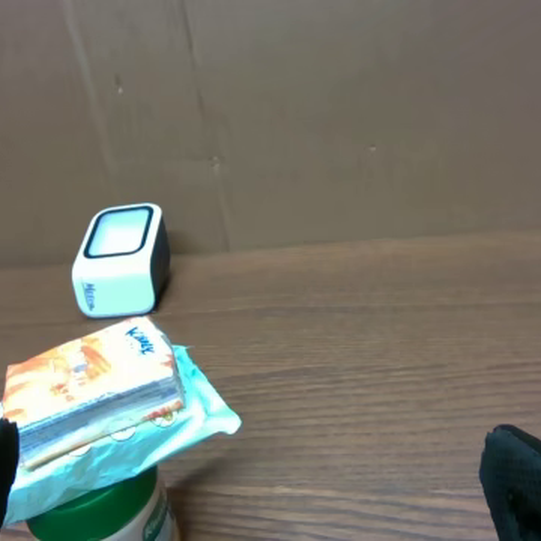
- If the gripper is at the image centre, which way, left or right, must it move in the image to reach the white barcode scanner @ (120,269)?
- Left
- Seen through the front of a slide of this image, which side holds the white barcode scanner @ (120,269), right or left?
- Left
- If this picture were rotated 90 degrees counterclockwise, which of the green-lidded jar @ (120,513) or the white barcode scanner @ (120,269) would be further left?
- The white barcode scanner
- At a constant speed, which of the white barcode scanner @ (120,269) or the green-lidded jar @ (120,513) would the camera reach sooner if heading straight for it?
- The green-lidded jar
